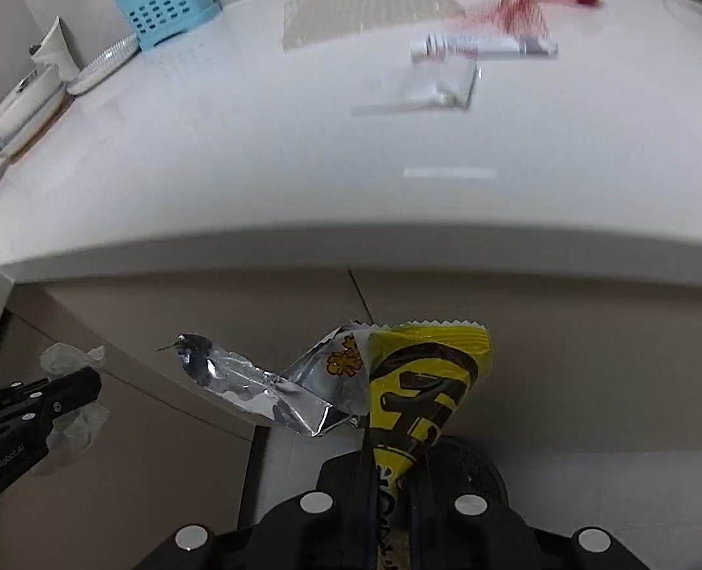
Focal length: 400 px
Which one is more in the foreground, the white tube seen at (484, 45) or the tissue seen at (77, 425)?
tissue

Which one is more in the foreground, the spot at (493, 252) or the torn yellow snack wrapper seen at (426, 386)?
torn yellow snack wrapper seen at (426, 386)

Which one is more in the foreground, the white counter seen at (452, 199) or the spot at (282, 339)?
white counter seen at (452, 199)

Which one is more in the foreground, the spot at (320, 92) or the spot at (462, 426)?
spot at (320, 92)

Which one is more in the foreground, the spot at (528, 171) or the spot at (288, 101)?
spot at (528, 171)

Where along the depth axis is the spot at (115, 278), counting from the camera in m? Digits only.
0.315

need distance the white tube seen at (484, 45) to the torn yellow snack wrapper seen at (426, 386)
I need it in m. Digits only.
0.257

